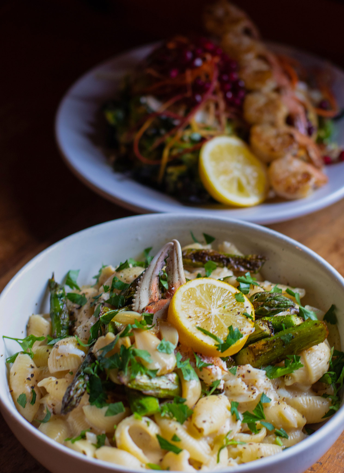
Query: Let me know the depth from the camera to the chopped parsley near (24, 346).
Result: 44.2 centimeters
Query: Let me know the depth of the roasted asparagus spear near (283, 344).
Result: 42.2 centimeters
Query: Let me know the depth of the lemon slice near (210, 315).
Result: 41.3 centimeters
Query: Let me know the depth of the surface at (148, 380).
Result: 38.7 centimeters
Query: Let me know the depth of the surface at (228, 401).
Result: 39.8 centimeters
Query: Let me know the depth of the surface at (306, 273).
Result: 47.7 centimeters
